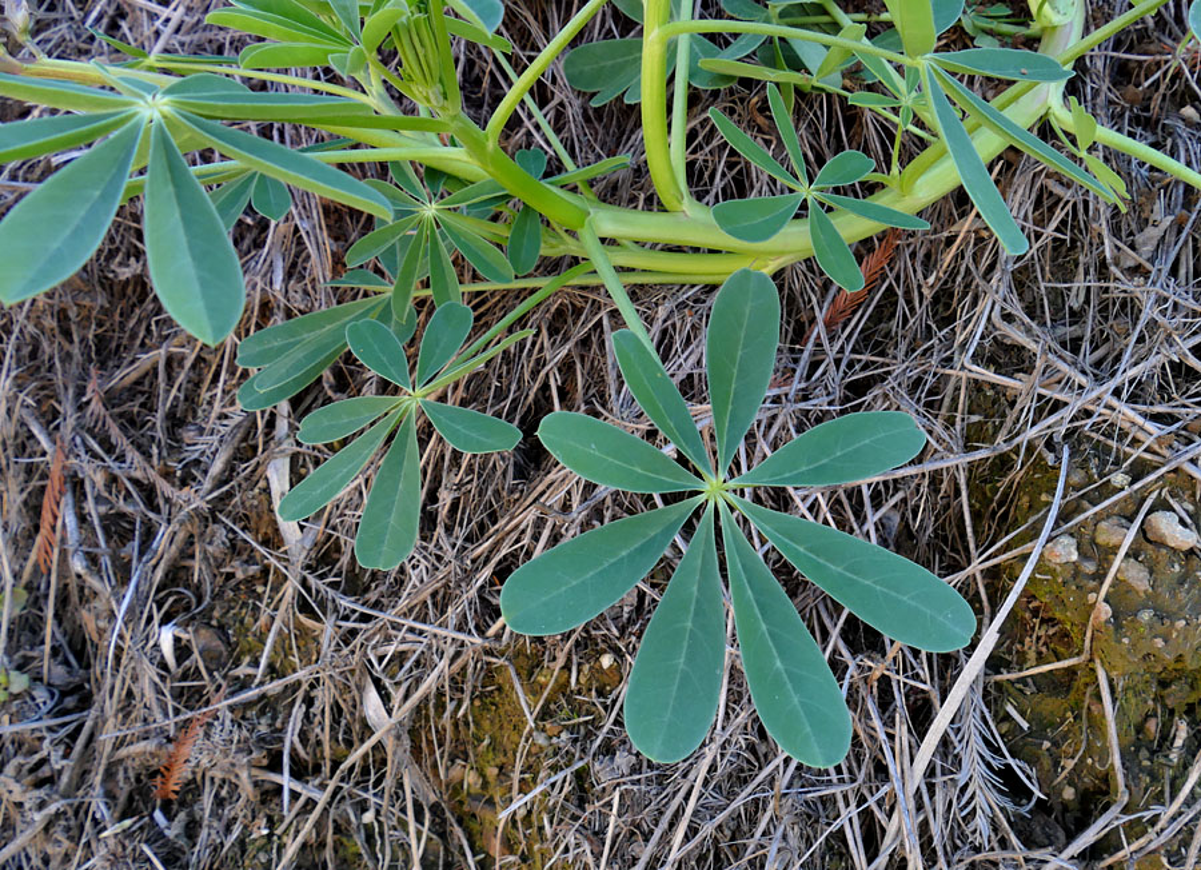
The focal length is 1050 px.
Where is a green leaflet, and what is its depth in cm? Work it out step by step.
Position in the image: (782, 661)
Edges: (721, 503), (828, 765)
Size in the image = √((828 − 721)² + (765 − 503)²) = 283 px
Real size ≈ 4.9 cm
Depth = focal length × real size / size in the image = 1050 × 4.9 / 283 = 18.2 cm
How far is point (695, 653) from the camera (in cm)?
18.3
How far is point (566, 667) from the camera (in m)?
0.265
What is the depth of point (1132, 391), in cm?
24.6
